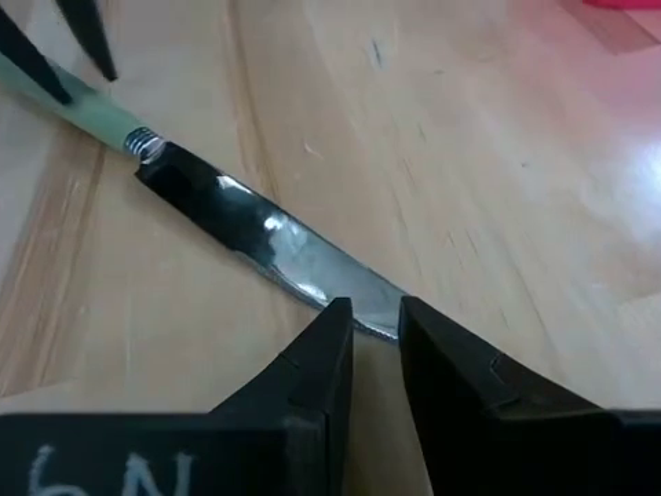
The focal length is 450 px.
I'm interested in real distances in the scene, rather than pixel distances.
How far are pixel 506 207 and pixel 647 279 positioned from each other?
0.041 meters

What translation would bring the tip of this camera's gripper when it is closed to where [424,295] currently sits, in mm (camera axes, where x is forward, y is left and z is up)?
(11, -12, 5)

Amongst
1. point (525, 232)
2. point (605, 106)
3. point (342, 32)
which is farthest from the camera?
point (342, 32)

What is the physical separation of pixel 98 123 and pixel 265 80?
0.062 meters

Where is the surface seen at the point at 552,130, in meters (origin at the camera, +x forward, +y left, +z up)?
(0.147, -0.075, 0.040)

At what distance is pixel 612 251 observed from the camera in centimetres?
12.1

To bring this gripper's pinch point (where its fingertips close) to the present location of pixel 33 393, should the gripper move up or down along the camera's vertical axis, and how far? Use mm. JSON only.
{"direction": "down", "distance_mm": 19}

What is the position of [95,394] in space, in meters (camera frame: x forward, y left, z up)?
(0.114, 0.059, -0.037)

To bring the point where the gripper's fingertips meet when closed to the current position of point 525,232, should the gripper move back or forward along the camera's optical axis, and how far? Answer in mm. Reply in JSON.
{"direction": "forward", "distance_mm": 19}

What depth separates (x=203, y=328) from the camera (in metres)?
0.123

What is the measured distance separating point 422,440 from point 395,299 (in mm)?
39

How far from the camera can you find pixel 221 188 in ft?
0.467

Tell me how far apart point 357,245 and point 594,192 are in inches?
2.89

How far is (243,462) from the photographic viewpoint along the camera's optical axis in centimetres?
3.4

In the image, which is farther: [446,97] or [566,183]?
[446,97]

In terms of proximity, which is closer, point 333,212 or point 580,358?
point 580,358

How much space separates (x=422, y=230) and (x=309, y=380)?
76 millimetres

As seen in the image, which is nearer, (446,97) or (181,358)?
(181,358)

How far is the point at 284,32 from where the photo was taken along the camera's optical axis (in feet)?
0.603

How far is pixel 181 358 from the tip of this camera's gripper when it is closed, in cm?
5.4

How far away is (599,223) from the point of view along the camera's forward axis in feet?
0.413

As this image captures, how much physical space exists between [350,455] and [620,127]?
0.432ft

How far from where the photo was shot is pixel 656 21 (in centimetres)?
16.3

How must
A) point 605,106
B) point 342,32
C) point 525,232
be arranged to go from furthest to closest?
point 342,32
point 605,106
point 525,232

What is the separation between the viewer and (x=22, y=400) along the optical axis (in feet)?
0.376

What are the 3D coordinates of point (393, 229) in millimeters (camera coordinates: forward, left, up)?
(133, -19, 6)

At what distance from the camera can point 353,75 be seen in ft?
0.560
